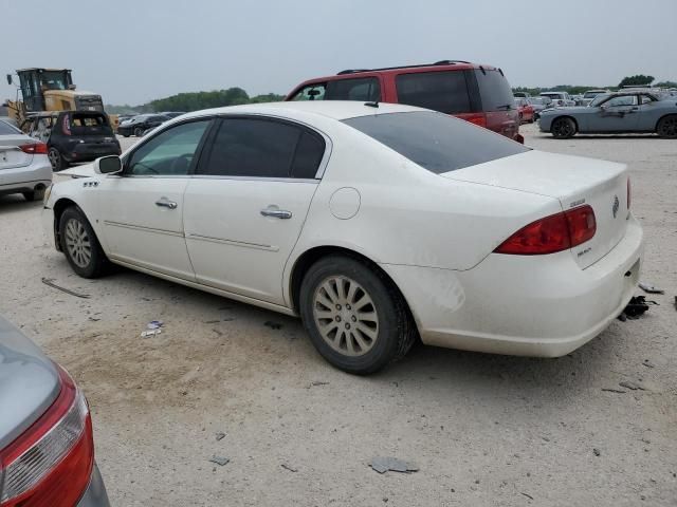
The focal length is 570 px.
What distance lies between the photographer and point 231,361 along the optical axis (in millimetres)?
3566

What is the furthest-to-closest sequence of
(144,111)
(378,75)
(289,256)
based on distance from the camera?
(144,111) > (378,75) > (289,256)

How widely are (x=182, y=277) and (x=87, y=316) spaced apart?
84 centimetres

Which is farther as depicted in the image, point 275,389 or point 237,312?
point 237,312

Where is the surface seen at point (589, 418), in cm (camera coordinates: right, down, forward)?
(123, 81, 282)

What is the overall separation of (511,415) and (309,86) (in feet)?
22.1

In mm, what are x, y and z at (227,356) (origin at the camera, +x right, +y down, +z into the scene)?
(-700, 653, 3637)

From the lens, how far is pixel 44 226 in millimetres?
5582

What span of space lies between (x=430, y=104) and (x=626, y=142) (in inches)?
461

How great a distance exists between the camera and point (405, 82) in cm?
755

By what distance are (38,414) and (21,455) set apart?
0.12 meters

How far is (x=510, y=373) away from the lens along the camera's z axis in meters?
3.29

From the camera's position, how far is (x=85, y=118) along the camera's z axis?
49.3 feet

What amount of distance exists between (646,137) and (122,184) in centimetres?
1748

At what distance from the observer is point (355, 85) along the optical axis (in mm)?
7938

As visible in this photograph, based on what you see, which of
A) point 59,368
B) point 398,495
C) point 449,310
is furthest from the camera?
point 449,310

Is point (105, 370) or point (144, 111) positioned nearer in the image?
point (105, 370)

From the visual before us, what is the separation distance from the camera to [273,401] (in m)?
3.10

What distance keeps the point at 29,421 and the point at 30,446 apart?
6cm

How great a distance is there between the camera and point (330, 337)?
3379 mm

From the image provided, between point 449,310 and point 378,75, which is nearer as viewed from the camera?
point 449,310

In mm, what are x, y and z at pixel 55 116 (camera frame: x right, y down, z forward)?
(-8359, -4047, 16969)

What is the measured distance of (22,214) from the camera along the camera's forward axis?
8758 millimetres
